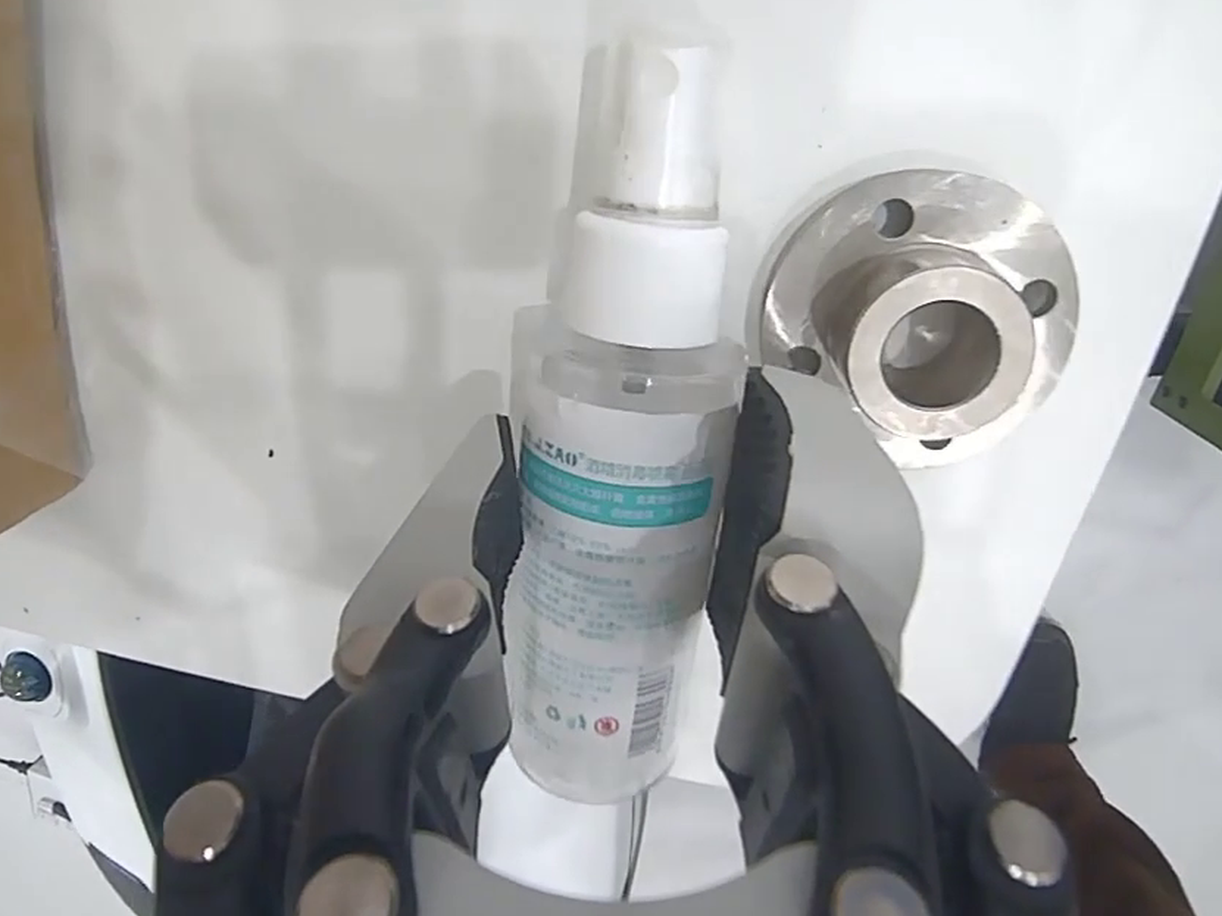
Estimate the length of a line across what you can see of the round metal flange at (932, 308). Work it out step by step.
Real span ≈ 5.6 cm
Edge pixels: (810, 216), (1046, 394)
Apparent span = sqrt((1046 - 810)^2 + (394 - 216)^2) = 296 px
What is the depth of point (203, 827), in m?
0.07
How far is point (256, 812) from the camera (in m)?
0.07
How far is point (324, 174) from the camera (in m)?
0.14
